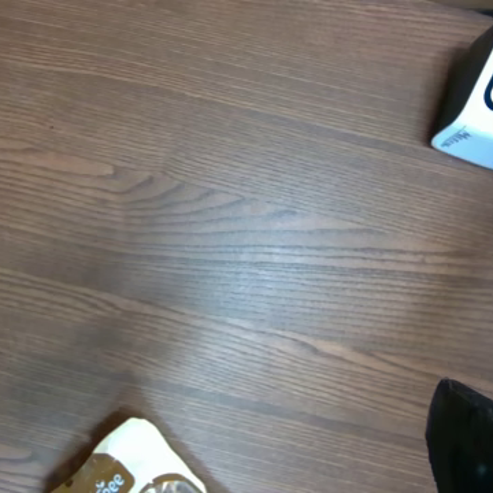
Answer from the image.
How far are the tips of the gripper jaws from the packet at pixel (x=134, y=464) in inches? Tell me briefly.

approx 13.6 inches

